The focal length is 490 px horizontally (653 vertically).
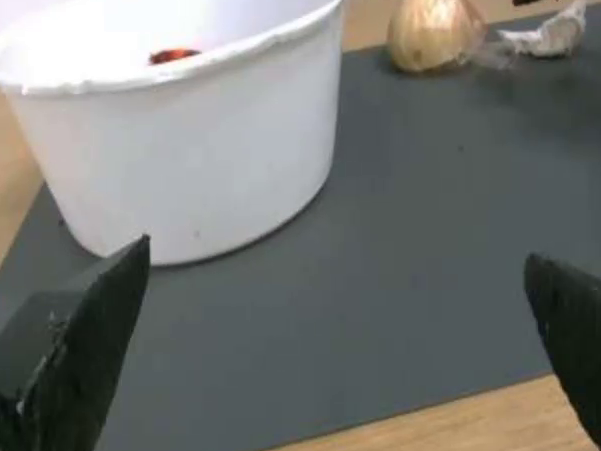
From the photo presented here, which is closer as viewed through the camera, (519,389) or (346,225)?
(519,389)

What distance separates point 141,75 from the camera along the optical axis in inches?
8.24

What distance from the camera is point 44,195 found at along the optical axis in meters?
0.351

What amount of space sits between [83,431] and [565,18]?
18.30 inches

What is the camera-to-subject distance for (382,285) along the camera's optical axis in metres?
0.241

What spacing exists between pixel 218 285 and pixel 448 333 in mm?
116

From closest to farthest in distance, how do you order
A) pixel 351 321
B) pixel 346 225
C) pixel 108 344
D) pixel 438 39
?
pixel 108 344, pixel 351 321, pixel 346 225, pixel 438 39

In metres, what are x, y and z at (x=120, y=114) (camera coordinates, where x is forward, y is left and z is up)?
(0.221, 0.081, 0.037)

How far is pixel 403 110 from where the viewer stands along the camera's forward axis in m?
0.390

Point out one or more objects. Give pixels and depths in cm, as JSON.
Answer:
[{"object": "pale scrap", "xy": [553, 31], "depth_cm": 43.5}]

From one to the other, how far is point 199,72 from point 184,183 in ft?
0.157

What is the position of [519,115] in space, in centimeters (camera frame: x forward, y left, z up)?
(36.3, -16.1, 6.0)

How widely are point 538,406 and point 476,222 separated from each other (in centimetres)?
10.2

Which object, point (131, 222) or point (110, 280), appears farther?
point (131, 222)

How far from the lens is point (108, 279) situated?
10.5cm

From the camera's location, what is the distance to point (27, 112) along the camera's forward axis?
23.2 centimetres

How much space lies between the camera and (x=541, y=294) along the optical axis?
0.119 meters

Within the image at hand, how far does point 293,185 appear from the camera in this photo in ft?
0.912
